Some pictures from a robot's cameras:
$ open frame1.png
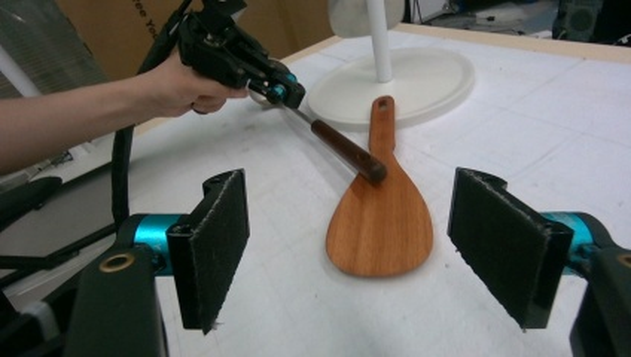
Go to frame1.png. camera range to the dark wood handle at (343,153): 292 mm
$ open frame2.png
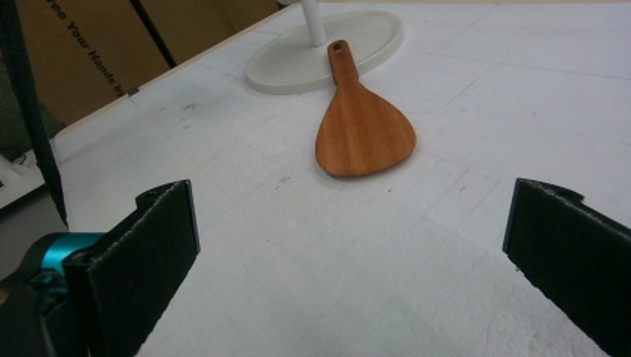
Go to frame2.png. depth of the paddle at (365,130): 252 mm
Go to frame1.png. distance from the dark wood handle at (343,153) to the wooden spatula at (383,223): 83 mm
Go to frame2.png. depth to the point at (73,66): 1604 mm
